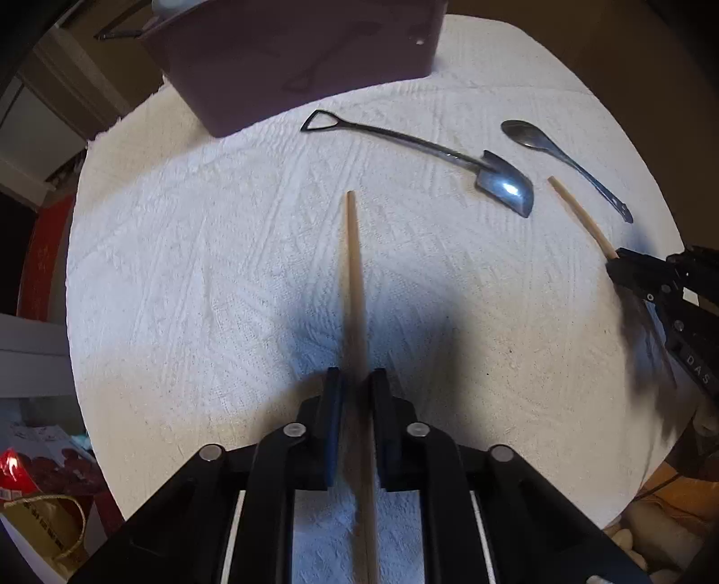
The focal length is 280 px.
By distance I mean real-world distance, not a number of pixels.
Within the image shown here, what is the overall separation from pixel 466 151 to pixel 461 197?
37mm

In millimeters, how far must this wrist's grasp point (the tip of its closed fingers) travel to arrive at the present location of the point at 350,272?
51

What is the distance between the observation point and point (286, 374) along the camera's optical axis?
12.6 centimetres

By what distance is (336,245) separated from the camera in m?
0.134

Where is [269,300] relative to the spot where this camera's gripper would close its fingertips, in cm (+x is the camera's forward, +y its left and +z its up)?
(0.1, 4.3, 3.7)

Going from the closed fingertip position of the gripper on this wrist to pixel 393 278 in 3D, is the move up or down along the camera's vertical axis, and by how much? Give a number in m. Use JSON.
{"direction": "up", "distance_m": 0.048}

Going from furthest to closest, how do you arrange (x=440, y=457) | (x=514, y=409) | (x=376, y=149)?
(x=376, y=149) → (x=514, y=409) → (x=440, y=457)

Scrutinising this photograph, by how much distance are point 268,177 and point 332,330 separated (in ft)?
0.314

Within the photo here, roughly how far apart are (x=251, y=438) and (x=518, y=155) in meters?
0.231

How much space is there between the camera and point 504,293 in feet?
0.419

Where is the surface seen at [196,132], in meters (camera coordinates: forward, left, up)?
(0.154, 0.123, 0.132)

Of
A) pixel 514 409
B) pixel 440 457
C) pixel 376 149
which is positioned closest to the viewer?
pixel 440 457

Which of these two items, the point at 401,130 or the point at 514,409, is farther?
the point at 401,130

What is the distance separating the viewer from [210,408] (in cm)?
12.4

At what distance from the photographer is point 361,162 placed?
0.142 m

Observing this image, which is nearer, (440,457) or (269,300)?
(440,457)

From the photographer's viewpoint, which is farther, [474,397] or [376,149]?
[376,149]

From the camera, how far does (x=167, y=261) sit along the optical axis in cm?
13.8

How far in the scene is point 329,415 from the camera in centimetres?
8.6

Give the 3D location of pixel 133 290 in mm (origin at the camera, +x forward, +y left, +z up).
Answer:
(137, 146, 10)

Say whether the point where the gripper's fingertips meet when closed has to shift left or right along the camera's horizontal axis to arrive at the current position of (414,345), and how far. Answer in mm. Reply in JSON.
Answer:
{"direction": "right", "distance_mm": 27}

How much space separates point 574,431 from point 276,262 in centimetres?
19.5

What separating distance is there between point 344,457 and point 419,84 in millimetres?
244

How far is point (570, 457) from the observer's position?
0.110 m

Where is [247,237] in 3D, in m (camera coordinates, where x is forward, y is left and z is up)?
(0.137, 0.059, 0.037)

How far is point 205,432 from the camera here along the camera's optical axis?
0.400 ft

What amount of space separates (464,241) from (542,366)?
0.258 feet
